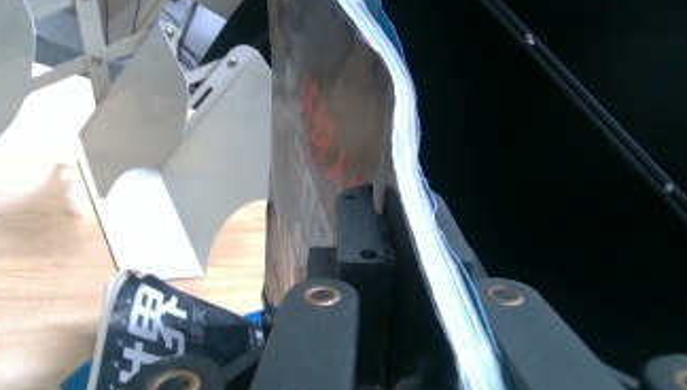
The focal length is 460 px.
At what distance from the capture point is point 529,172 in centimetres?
123.7

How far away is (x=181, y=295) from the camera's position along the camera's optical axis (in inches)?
13.06

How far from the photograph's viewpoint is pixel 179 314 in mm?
320

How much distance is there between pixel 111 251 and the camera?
0.375 meters

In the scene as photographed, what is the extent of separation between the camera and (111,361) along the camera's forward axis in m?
0.262

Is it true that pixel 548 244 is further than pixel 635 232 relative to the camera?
Yes

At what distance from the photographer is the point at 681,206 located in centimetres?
104.1

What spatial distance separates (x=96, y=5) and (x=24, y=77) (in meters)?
0.107

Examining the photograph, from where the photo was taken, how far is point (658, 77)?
106.7 cm

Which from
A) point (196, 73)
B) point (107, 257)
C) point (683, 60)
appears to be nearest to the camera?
point (107, 257)

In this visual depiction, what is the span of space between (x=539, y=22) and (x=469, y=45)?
194 millimetres

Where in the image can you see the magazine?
(333, 134)

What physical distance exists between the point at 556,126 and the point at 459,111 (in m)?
0.272

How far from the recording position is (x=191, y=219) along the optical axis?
451 millimetres

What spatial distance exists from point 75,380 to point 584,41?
4.151 ft

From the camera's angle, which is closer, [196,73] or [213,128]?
[196,73]

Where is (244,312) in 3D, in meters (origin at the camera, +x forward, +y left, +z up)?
(0.448, 0.097, -0.115)

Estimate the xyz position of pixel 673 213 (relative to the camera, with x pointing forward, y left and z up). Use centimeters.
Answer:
(105.7, -75.7, -4.2)
